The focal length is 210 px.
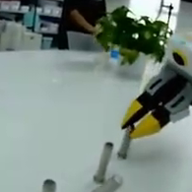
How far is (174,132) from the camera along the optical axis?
460 millimetres

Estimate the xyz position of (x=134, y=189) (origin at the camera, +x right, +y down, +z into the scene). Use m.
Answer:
(0.053, 0.123, 0.255)

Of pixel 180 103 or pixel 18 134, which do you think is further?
pixel 18 134

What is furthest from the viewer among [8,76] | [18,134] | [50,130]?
[8,76]

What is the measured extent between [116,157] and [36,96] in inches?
11.00

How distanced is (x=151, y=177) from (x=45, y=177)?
0.154 meters

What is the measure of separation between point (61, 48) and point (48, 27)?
3018mm

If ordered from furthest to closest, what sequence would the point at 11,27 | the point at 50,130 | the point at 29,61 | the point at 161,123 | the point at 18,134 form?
1. the point at 11,27
2. the point at 29,61
3. the point at 50,130
4. the point at 18,134
5. the point at 161,123

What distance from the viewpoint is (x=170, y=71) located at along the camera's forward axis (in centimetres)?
32.1

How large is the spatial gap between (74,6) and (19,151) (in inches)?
56.92

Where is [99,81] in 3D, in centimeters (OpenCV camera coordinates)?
(1.5, -5.5, 77.1)

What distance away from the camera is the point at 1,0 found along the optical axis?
13.472 feet

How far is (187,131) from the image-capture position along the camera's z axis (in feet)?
1.595

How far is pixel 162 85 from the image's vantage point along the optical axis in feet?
1.040

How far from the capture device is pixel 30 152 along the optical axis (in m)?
0.290

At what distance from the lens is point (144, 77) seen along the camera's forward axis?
1.038m

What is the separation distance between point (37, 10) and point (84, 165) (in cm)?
421.5

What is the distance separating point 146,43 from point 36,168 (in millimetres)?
775

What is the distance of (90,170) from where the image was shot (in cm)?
27.7

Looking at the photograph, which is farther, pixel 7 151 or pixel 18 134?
pixel 18 134

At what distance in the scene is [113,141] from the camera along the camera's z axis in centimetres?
37.1

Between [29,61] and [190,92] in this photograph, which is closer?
[190,92]

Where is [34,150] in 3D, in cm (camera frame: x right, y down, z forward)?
(-9.3, 8.0, 29.6)
